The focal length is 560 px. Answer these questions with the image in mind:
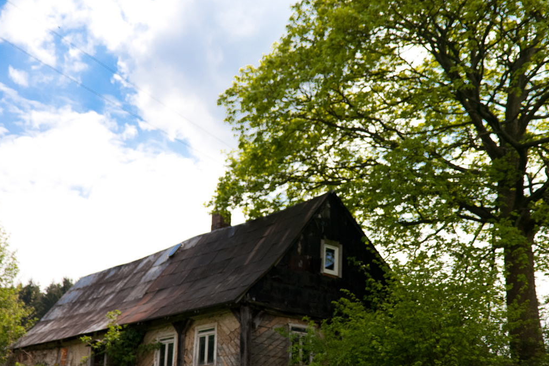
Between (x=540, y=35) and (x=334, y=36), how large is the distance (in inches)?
198

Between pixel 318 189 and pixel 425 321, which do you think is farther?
pixel 318 189

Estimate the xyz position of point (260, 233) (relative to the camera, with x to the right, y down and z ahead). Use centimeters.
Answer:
(-48, 175, 1933)

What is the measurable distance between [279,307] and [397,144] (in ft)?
19.9

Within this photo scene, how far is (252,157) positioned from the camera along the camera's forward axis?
18890 millimetres

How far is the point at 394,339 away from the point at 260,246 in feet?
26.3

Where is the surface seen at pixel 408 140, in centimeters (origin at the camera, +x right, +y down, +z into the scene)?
(356, -113, 1473)

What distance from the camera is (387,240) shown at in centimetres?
1712

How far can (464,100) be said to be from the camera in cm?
1506

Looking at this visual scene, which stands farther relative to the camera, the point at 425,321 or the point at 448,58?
the point at 448,58

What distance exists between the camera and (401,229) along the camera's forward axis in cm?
1743

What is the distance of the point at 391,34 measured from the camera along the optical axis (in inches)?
608

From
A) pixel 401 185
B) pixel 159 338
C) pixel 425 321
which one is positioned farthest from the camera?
pixel 159 338

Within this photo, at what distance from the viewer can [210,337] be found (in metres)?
16.5

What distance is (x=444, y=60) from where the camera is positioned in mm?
15539

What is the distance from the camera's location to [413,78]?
16.9 meters

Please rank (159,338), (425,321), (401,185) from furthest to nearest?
(159,338)
(401,185)
(425,321)

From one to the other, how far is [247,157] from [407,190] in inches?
245

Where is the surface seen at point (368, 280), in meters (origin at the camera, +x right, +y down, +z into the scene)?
(2.44, 2.51, 14.24)

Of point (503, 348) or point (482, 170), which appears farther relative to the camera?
point (482, 170)

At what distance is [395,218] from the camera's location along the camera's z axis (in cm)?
1593

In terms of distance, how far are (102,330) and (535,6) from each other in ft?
53.5

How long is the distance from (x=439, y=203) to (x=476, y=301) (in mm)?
4469
